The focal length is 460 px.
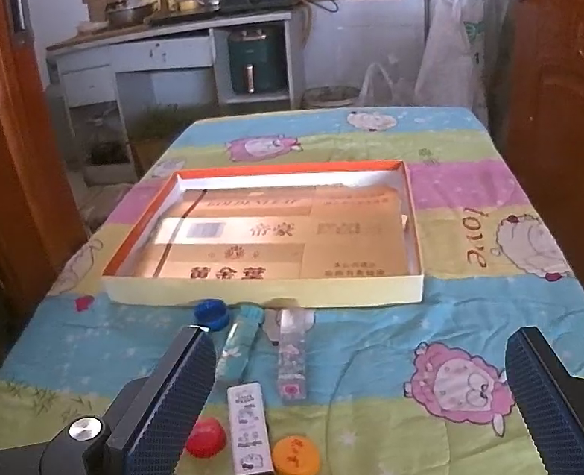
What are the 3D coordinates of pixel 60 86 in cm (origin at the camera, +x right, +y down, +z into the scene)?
(-117.6, -71.6, 199.6)

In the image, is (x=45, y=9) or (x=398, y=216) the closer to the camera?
(x=398, y=216)

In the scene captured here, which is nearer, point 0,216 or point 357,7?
point 0,216

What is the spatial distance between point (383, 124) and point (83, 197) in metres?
1.894

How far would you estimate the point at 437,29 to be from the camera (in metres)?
1.579

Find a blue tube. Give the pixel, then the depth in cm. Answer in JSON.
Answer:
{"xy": [239, 341], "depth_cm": 36.6}

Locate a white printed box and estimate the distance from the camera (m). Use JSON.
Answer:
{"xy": [250, 435], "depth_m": 0.288}

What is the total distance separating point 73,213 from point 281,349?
33.8 cm

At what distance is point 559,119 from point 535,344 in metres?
0.974

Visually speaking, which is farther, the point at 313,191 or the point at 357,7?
the point at 357,7

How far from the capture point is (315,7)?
2089 mm

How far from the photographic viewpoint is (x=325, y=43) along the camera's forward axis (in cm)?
217.7

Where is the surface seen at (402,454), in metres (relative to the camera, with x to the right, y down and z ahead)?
(0.067, 0.141, 0.269)

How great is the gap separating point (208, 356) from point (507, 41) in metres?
1.870

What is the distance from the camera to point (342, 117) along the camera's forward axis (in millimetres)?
805

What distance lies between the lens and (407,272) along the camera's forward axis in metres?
0.422

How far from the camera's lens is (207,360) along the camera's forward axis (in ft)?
0.379

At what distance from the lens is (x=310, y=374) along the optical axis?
0.339 m

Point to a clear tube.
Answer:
(293, 356)

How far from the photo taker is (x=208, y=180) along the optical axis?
0.602 meters
